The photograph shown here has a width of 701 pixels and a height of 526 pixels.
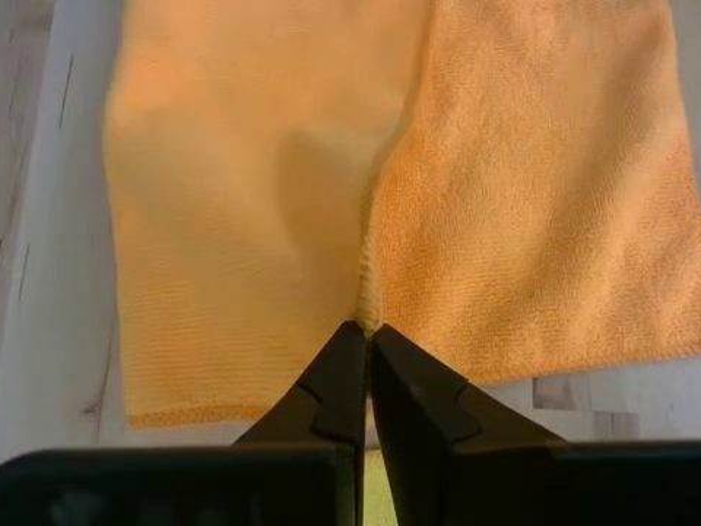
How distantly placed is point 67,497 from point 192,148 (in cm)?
17.9

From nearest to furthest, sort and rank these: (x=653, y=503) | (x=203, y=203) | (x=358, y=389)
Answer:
(x=653, y=503)
(x=358, y=389)
(x=203, y=203)

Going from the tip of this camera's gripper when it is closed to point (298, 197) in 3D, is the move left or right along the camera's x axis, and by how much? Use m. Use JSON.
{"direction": "left", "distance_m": 0.028}

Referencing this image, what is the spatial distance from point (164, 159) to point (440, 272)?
0.122 meters

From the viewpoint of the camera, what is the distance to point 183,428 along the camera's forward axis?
18.5 cm

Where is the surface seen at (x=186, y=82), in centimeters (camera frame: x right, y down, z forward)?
(-7.1, -7.8, 20.1)

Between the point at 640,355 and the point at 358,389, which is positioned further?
the point at 640,355

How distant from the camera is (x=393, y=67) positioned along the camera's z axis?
20.9 centimetres

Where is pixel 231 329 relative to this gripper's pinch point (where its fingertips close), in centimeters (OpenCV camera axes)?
(-5.4, 0.8, 7.8)

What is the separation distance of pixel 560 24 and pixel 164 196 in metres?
0.192

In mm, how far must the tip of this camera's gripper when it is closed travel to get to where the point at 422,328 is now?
85

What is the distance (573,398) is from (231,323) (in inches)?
5.62

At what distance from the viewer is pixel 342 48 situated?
21.0cm

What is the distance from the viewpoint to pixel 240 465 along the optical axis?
0.033 meters

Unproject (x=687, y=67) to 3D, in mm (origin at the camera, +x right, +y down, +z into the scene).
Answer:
(154, -89, 221)

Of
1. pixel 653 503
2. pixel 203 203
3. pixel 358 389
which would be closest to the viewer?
pixel 653 503

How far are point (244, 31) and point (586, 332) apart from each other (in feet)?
0.641

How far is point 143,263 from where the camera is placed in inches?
7.51

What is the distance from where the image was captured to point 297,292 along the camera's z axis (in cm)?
18.9

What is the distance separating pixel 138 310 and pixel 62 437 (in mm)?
60

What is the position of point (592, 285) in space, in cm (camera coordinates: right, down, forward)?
(9.9, 0.9, 19.8)

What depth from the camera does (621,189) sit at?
205mm

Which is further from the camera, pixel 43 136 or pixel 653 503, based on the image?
pixel 43 136

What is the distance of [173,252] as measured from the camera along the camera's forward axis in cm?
19.1

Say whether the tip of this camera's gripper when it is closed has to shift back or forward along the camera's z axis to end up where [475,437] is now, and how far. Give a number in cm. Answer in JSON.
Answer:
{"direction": "back", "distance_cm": 5.0}

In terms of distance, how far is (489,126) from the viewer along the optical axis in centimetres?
20.8

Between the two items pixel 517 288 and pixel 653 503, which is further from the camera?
pixel 517 288
